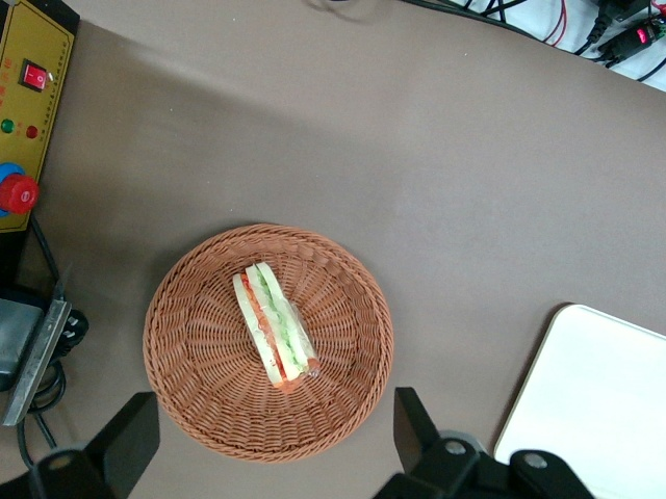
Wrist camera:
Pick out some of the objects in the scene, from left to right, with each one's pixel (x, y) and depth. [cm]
1. yellow control box: [39, 35]; 41.0 cm
2. brown wicker basket: [204, 368]; 51.8 cm
3. wrapped sandwich: [286, 351]; 41.8 cm
4. white plastic tray: [592, 396]; 57.8 cm

